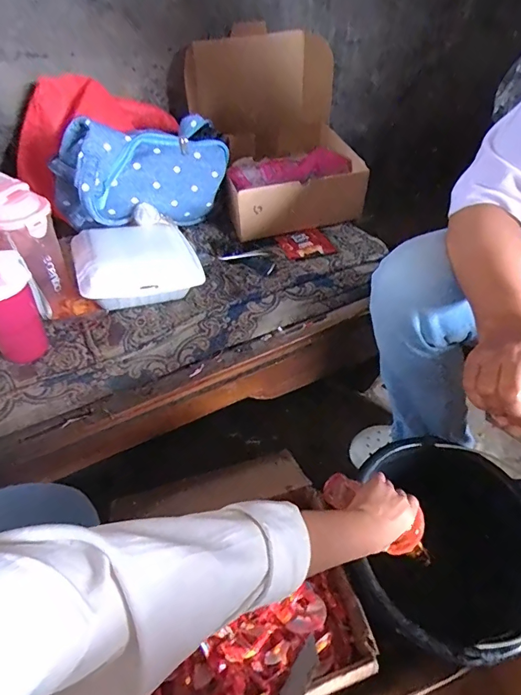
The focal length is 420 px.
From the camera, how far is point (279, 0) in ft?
3.09

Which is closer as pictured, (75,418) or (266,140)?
(75,418)

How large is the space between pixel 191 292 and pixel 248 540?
468 millimetres

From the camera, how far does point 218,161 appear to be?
0.77 meters

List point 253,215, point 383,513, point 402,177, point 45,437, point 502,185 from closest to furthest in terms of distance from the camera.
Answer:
point 383,513, point 502,185, point 45,437, point 253,215, point 402,177

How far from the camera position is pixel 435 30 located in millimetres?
1113

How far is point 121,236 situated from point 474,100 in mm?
1294

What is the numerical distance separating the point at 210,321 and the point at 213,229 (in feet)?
0.86

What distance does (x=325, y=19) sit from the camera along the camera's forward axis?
1.00 meters

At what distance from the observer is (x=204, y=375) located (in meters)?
0.65

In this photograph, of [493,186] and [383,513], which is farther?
[493,186]

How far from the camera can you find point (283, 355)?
2.327 feet

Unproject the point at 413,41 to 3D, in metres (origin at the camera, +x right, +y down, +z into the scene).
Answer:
(0.407, -0.814, 1.109)

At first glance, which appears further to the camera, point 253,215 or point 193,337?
point 253,215

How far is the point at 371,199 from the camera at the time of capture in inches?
57.10

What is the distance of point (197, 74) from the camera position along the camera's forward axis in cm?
90.1

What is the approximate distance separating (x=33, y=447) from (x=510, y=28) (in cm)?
166.7

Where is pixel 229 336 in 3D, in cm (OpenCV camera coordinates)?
(-4.9, -1.8, 66.9)

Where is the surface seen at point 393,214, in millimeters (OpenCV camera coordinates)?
(491, -491, 1542)

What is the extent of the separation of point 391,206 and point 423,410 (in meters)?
1.02

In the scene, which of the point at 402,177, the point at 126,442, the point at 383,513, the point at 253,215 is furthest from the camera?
the point at 402,177

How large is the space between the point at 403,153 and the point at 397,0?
1.405 ft

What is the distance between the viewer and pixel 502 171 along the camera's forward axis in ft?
1.71
